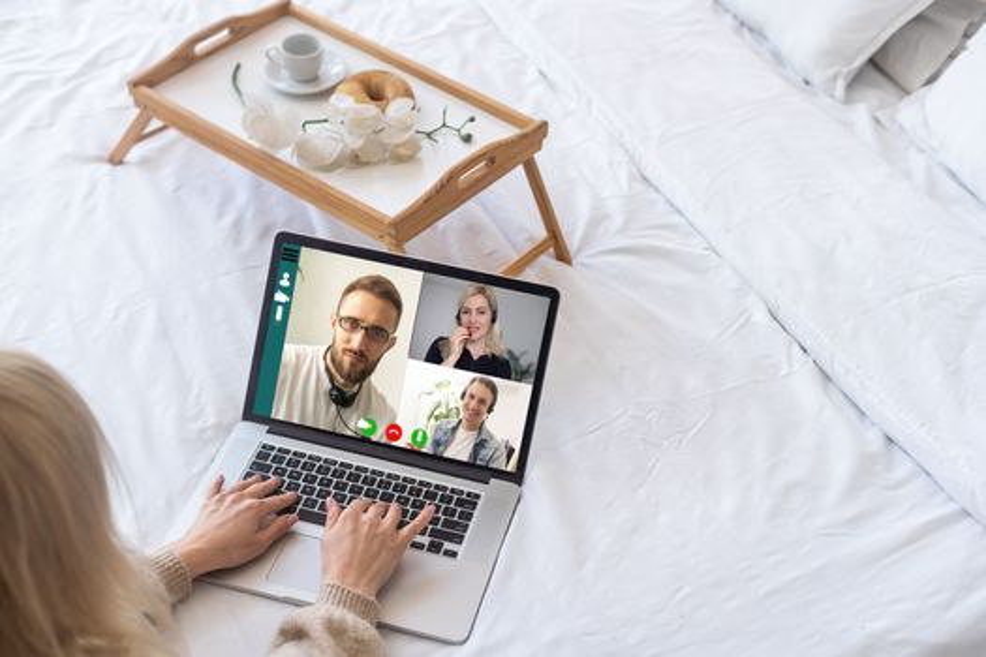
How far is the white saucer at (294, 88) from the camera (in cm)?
167.4
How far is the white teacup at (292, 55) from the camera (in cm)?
166.2
